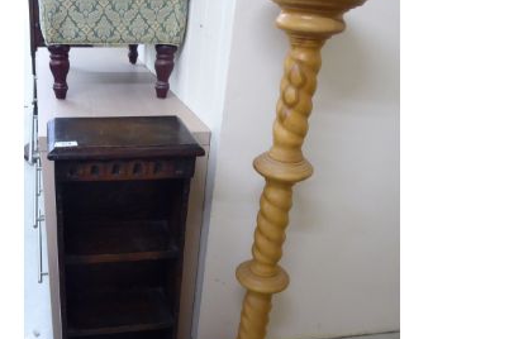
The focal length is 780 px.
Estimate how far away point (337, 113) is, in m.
1.970
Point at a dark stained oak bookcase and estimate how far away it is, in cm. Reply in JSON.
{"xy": [119, 258], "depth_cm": 184.3}
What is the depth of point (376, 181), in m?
2.123
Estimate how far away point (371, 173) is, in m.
2.105
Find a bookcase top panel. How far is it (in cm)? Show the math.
Position in the image: (119, 138)
Edges: (48, 138), (195, 141)
Size in the image = sqrt((195 - 48)**2 + (141 - 138)**2) = 147 px
Real size ~ 33.2 cm
Depth = focal length * real size / size in the image = 780 * 33.2 / 147 = 176.2 cm
